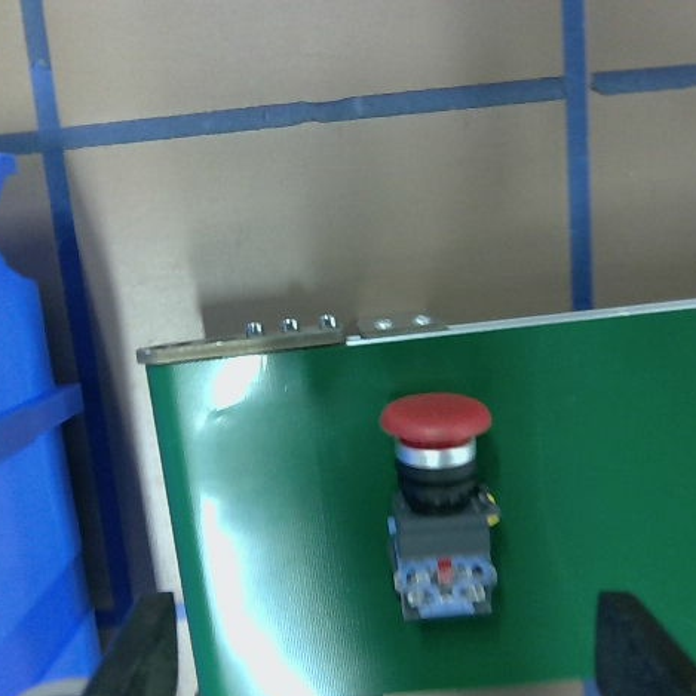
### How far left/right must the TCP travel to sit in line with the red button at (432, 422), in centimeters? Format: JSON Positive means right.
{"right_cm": 2.1}

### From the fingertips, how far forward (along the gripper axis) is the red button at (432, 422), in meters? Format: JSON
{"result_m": 0.096}

